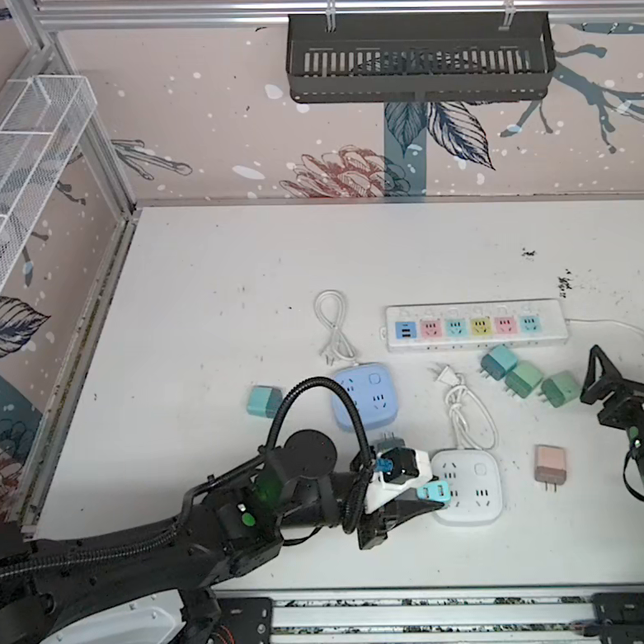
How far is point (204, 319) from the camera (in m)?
1.06
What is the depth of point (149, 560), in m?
0.52
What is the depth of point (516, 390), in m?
0.95
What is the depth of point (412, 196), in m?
1.27
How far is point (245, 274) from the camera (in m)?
1.12
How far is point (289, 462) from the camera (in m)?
0.61
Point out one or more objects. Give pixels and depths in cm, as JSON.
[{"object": "dark teal charger plug", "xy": [500, 359], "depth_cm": 96.9}, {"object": "white multicolour power strip", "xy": [478, 326], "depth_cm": 100.6}, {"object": "aluminium front rail", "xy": [378, 632], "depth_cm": 76.1}, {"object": "white cable of blue cube", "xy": [331, 305], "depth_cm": 106.5}]
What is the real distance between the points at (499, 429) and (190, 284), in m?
0.60
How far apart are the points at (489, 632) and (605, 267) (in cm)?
64.4
